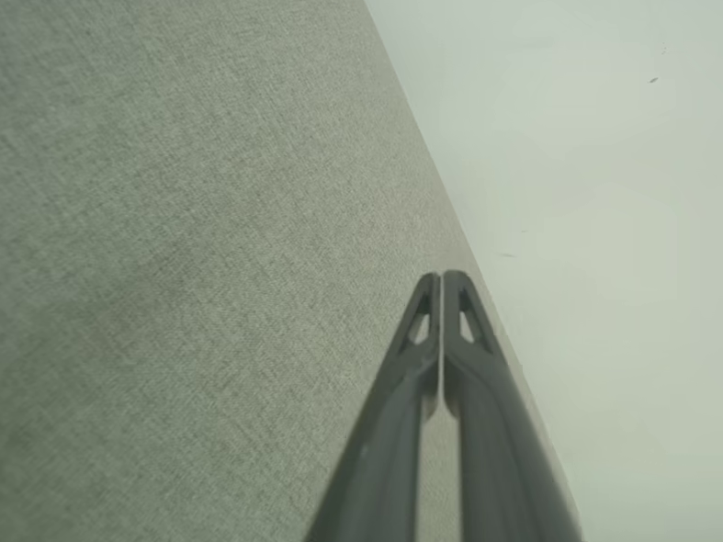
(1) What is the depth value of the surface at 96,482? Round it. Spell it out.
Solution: Thirteen centimetres.
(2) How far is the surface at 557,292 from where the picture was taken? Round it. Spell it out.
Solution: Sixty-six centimetres.
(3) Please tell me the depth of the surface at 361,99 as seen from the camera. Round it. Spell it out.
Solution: Thirty-two centimetres.
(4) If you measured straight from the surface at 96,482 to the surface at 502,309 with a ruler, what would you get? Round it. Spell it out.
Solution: Sixty-four centimetres.
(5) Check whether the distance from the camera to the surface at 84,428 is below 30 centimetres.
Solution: Yep.
